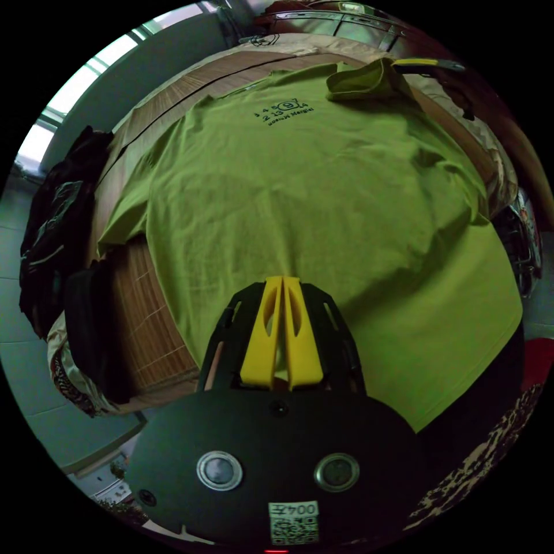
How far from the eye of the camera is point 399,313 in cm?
21.0

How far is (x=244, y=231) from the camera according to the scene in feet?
0.814

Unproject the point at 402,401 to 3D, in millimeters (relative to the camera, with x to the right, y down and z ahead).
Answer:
(228, 218, 196)

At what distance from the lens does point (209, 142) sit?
0.278 meters

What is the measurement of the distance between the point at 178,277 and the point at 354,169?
35.3cm

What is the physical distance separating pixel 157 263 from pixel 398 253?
40.1 centimetres

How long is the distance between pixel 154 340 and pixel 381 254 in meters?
0.440

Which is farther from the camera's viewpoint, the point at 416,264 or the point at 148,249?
the point at 148,249

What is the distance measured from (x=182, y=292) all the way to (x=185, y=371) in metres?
0.153

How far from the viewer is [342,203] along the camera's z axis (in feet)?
0.716

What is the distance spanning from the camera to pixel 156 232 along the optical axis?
26.0cm

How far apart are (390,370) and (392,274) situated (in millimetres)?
157

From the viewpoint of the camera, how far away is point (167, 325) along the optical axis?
266 mm

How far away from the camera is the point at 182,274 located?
0.847ft

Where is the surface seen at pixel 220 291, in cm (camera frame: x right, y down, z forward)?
(-9.1, 1.3, 24.9)

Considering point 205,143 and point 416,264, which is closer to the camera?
point 416,264

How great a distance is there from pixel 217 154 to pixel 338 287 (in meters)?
0.356

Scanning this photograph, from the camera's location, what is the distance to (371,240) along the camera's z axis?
208 millimetres

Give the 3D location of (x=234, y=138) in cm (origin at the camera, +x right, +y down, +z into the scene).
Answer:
(-9.6, -31.3, 26.6)

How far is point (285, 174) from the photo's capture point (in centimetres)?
23.9

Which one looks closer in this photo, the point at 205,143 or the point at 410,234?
the point at 410,234
